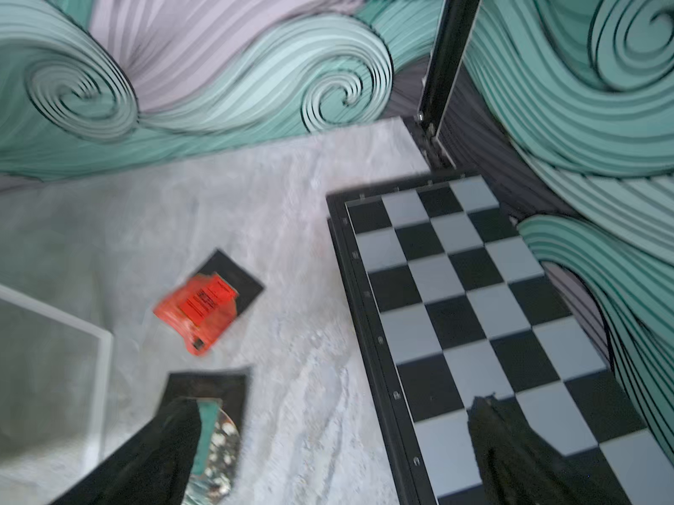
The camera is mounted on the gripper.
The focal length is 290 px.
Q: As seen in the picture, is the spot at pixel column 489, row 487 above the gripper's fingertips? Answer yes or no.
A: No
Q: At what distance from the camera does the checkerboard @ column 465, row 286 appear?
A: About 10.5 inches
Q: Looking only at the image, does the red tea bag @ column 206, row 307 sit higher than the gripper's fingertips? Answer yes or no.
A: Yes
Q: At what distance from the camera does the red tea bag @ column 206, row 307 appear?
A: About 11.3 inches
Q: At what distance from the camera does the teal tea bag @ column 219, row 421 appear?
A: About 9.4 inches
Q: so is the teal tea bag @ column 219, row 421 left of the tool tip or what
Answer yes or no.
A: Yes
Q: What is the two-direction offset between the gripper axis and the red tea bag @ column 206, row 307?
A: 5.0 inches left; 3.5 inches down
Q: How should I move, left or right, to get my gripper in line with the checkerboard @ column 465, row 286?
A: Right
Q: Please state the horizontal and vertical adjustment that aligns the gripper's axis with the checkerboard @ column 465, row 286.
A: 5.0 inches right; 2.3 inches down
